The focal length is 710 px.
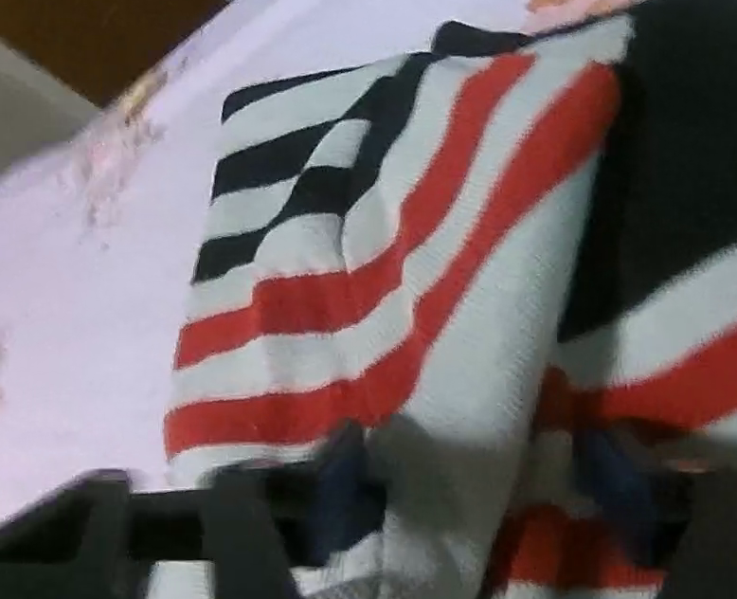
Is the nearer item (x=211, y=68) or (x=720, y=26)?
(x=720, y=26)

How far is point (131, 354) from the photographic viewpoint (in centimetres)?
39.9

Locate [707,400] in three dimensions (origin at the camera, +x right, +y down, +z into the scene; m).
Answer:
(0.066, 0.021, 0.126)

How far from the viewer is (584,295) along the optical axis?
0.155m

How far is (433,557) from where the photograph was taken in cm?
13.1

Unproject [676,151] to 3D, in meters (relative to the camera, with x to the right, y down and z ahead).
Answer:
(0.077, -0.037, 0.162)

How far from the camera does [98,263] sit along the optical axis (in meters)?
0.512

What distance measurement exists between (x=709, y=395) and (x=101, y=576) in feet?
0.371

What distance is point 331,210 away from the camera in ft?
0.720

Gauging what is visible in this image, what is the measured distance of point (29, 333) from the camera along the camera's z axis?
57.8 centimetres

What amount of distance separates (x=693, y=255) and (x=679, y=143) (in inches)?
1.39

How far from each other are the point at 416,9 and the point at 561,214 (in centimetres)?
22.2

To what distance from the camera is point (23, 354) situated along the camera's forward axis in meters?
0.569

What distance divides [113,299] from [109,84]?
2.288 m

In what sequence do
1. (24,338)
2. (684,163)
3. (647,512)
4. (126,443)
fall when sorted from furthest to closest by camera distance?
1. (24,338)
2. (126,443)
3. (684,163)
4. (647,512)

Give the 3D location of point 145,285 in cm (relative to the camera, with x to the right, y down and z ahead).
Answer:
(-13.8, -0.8, 42.0)

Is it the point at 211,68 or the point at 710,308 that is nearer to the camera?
the point at 710,308

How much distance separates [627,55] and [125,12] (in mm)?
2308

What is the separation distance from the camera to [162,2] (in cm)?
207.4

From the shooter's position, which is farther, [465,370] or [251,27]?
[251,27]

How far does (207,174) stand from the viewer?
0.424 metres

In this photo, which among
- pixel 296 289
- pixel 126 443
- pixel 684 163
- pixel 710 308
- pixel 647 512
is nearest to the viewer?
pixel 647 512

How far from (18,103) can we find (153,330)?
2547mm
